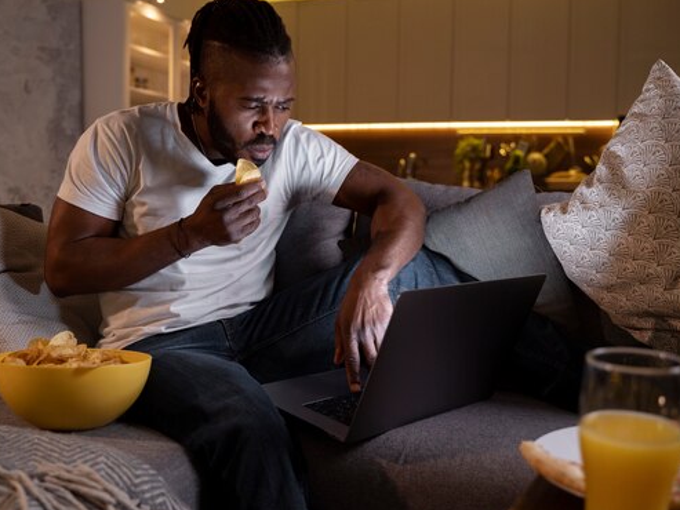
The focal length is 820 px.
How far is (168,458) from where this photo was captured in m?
1.20

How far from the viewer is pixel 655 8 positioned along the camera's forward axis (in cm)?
561

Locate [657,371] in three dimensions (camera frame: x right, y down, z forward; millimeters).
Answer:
(243, 89, 624)

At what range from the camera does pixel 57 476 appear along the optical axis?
96 cm

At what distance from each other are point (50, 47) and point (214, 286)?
376cm

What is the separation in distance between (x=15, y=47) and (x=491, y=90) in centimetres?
325

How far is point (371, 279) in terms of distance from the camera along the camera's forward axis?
4.91ft

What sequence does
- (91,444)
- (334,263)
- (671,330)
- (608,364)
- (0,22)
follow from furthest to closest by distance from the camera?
1. (0,22)
2. (334,263)
3. (671,330)
4. (91,444)
5. (608,364)

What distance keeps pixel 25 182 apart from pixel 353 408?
3.88 meters

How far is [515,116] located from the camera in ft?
19.5

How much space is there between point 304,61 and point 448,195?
4742 mm

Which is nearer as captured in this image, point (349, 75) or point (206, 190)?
point (206, 190)

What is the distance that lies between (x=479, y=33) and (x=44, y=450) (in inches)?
216

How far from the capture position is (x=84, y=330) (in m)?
1.81

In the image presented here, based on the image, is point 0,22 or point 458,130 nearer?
point 0,22

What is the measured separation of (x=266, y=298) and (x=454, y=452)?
2.11ft

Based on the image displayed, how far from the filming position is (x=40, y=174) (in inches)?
190

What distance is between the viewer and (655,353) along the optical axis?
671mm

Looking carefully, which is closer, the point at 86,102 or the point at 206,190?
the point at 206,190

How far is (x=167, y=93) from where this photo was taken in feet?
18.9

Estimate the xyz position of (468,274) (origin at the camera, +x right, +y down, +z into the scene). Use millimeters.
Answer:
(279, 44, 1776)

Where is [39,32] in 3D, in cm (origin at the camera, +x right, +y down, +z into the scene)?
(-176, -130, 478)

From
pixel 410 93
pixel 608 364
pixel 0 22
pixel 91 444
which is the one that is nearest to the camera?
pixel 608 364
